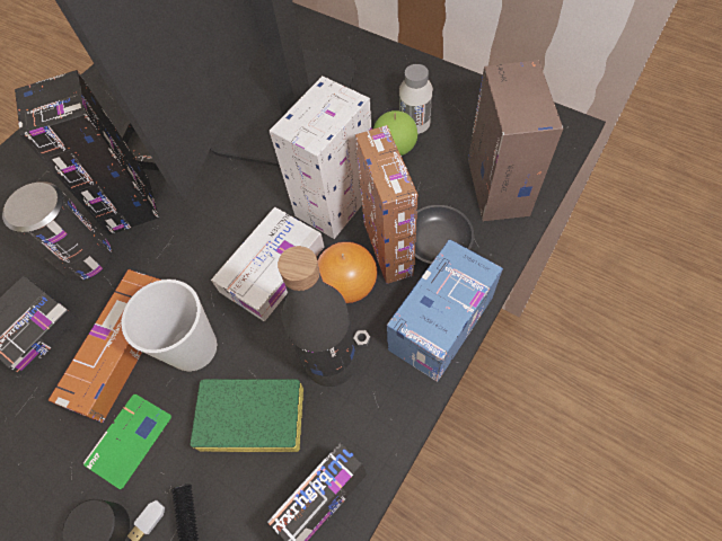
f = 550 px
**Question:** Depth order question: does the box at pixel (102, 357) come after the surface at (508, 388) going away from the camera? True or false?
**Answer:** false

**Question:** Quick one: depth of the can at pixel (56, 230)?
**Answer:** 60.0 cm

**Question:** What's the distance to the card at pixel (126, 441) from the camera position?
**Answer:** 59.0 cm

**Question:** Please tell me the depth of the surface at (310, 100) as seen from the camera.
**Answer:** 58.5 cm

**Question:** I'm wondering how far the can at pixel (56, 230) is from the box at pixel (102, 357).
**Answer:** 14.8 cm

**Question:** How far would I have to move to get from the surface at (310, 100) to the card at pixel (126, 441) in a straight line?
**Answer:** 41.5 cm

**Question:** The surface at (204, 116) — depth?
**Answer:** 57.3 cm

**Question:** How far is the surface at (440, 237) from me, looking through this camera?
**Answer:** 68.0 cm

